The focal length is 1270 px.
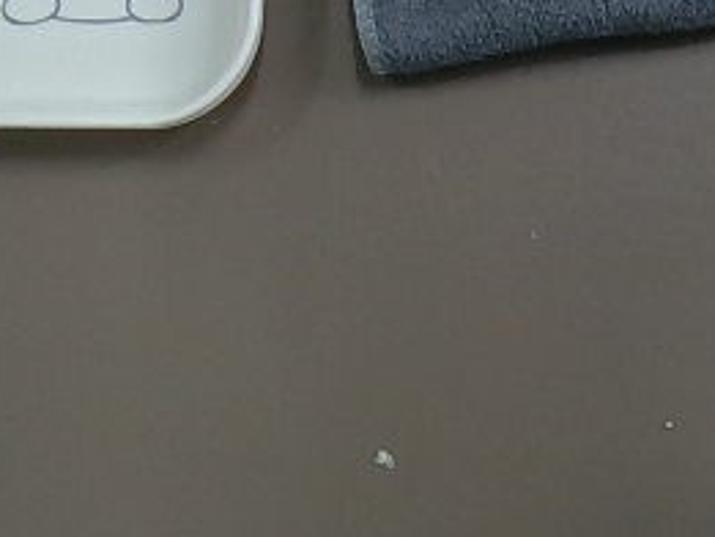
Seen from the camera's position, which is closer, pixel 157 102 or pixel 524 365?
pixel 524 365

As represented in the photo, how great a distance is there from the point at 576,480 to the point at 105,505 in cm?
14.3

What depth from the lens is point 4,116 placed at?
41.3 centimetres

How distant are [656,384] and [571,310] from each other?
0.033 m

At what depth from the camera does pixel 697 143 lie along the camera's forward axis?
0.361 meters

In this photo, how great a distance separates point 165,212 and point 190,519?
9.4 centimetres

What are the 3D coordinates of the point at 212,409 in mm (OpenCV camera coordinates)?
(-43, 43, 390)

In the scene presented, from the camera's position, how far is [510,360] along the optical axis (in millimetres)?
367

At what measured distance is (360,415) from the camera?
14.84 inches

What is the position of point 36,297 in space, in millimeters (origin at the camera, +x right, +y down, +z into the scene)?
(-98, 9, 410)

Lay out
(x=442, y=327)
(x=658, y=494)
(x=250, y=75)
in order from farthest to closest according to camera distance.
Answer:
(x=250, y=75) → (x=442, y=327) → (x=658, y=494)

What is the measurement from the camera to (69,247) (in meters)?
0.409

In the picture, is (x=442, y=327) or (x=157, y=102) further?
(x=157, y=102)

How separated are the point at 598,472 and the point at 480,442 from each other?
0.116ft

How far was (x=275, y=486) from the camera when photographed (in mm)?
381

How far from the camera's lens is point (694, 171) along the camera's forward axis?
36.0 cm

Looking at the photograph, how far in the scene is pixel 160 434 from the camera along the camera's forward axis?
0.393m

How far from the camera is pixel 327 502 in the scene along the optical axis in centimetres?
37.6

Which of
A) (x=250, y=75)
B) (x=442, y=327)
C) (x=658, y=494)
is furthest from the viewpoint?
(x=250, y=75)

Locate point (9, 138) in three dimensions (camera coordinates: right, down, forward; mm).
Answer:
(-108, -41, 420)

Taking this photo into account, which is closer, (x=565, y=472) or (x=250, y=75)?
(x=565, y=472)

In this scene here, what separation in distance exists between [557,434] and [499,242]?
0.059 metres

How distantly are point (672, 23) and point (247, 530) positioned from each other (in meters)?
0.194
